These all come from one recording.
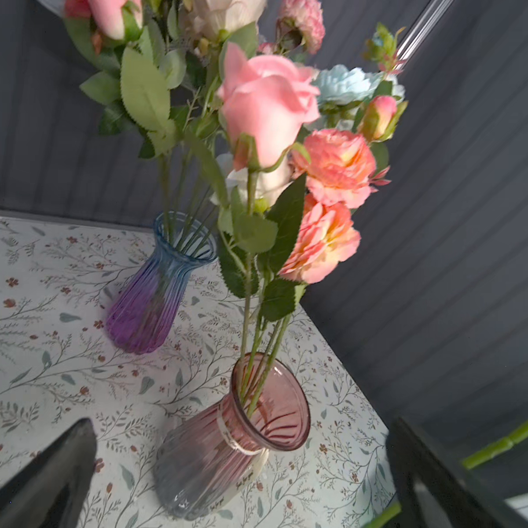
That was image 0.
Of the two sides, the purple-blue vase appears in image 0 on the left.
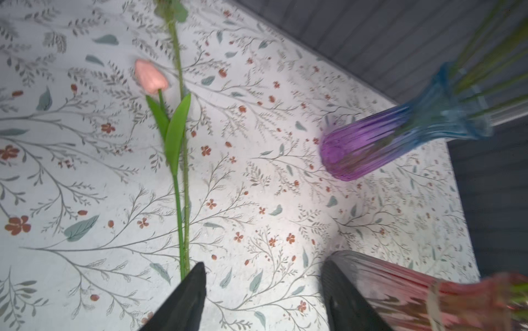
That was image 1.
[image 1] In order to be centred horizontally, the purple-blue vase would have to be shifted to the left.
